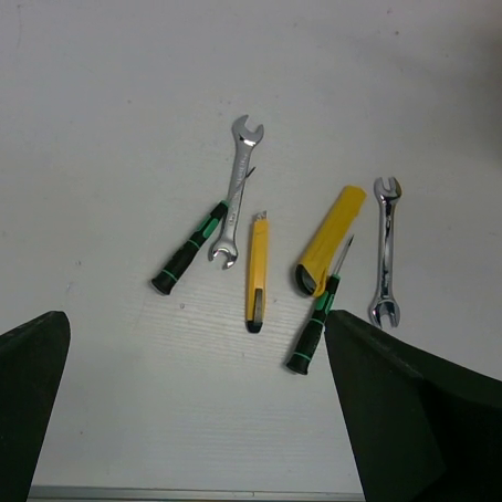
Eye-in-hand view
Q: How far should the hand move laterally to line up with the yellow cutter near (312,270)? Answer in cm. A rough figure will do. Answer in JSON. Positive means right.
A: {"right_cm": 9}
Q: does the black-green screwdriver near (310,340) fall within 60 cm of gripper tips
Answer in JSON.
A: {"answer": true}
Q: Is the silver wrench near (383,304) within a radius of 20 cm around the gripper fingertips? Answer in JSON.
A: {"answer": false}
